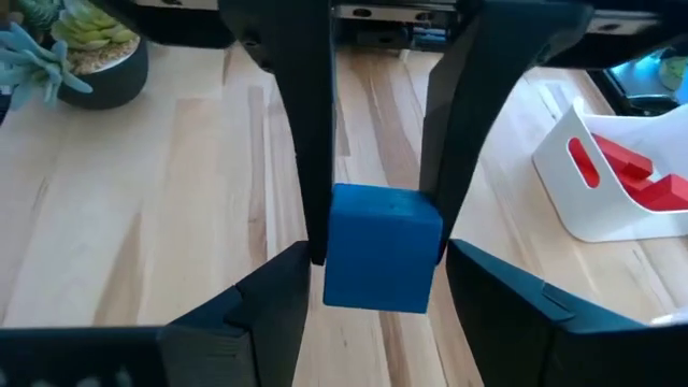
<question>If this photo were rotated 90 degrees counterclockwise, would the red block at pixel x=662, y=197 end up below or above the blue block at pixel x=385, y=220?</question>
<answer>above</answer>
<question>Switching sharp focus from the blue block at pixel x=385, y=220 to the plant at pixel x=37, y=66, should the focus distance move farther or nearer?</question>
<answer>farther</answer>
<question>If the aim is to nudge the red block at pixel x=662, y=197 so it ends up further from the blue block at pixel x=385, y=220, should the gripper contact the red block at pixel x=662, y=197 on its left or right side from the camera's perspective?</question>
<answer>left</answer>
<question>Counting pixel columns from the left edge, does the plant come after the middle column?</question>
<answer>no</answer>
<question>Discarding the one that sits higher in the picture, which of the blue block at pixel x=385, y=220 or the plant is kept?</question>
<answer>the blue block</answer>
<question>In 'the plant is ___ the camera than the blue block at pixel x=385, y=220', which phrase, farther from or closer to, would make the sentence wrong?</question>
<answer>closer to</answer>
